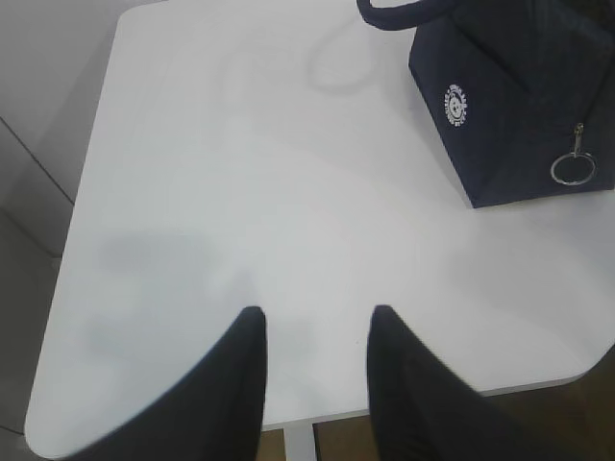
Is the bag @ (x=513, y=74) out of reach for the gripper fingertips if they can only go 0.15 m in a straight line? Yes.
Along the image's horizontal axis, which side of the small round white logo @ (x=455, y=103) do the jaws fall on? Left.
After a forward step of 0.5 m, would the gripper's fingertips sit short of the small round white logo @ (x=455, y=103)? No.
